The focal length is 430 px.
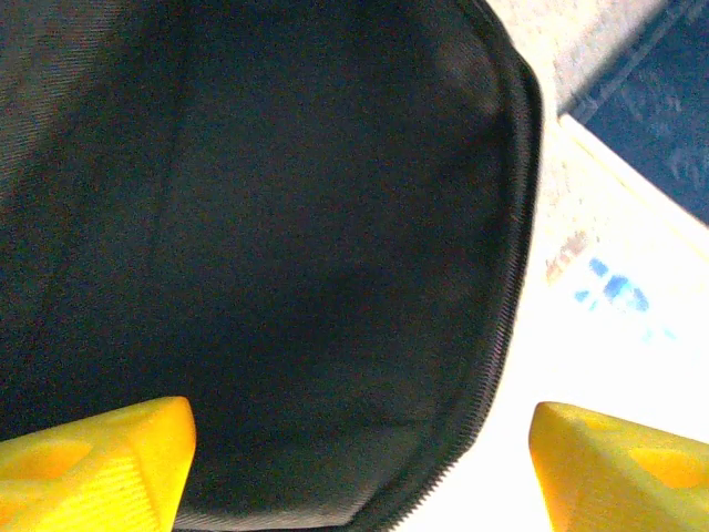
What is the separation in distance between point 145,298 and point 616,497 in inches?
6.36

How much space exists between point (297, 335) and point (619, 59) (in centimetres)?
27.3

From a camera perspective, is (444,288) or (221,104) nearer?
(444,288)

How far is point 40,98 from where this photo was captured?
6.14 inches

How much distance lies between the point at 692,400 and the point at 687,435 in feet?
0.06

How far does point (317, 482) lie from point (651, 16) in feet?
1.16

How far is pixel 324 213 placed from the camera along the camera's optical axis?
18.4 centimetres

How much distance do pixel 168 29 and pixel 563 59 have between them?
0.23m

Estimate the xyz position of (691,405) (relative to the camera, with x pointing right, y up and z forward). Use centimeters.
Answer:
(18.3, -7.6, 23.1)

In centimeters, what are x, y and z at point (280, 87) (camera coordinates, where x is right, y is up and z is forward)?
(-3.3, 8.0, 19.2)

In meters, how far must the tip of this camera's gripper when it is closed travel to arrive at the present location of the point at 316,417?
0.05

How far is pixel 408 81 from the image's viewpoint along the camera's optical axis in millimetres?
186

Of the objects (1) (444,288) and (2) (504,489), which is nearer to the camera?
(1) (444,288)

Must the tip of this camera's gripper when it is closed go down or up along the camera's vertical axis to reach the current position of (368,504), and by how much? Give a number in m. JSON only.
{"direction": "down", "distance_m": 0.031}

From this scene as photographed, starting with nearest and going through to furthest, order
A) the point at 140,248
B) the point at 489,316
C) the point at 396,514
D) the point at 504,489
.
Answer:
1. the point at 396,514
2. the point at 489,316
3. the point at 140,248
4. the point at 504,489

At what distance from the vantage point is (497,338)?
14.0 cm

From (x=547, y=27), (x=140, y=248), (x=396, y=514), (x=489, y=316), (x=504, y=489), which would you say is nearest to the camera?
(x=396, y=514)

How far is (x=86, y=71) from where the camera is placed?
0.17 meters

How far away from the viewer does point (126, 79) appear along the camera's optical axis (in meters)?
0.18

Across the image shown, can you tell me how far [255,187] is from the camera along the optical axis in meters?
0.18

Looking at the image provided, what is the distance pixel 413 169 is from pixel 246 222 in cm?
7.4

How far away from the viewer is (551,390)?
22.4 cm

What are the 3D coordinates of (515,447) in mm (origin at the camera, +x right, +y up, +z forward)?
(81, -91, 215)

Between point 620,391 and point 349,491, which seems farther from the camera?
point 620,391

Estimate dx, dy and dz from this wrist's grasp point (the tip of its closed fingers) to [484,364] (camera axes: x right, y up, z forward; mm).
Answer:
(39, 3, 41)

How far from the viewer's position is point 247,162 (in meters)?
0.19

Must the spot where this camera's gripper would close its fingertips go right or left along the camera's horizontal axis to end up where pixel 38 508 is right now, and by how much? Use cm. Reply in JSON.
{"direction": "left", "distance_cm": 4.2}
